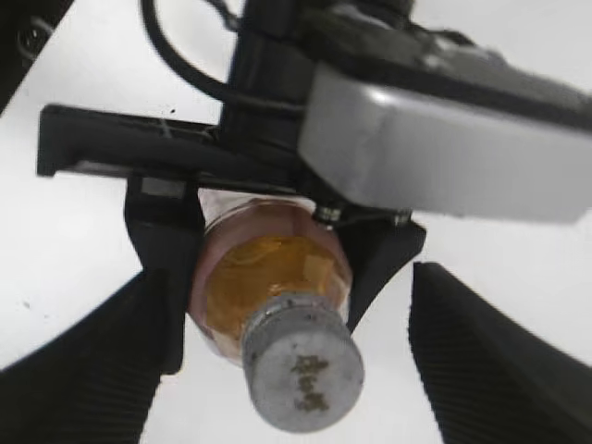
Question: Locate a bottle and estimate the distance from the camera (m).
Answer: (268, 268), 0.144 m

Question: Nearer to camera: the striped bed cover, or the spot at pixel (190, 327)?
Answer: not in the image

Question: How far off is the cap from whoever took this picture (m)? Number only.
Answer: 0.110

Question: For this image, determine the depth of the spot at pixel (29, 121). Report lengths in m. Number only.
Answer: 0.280

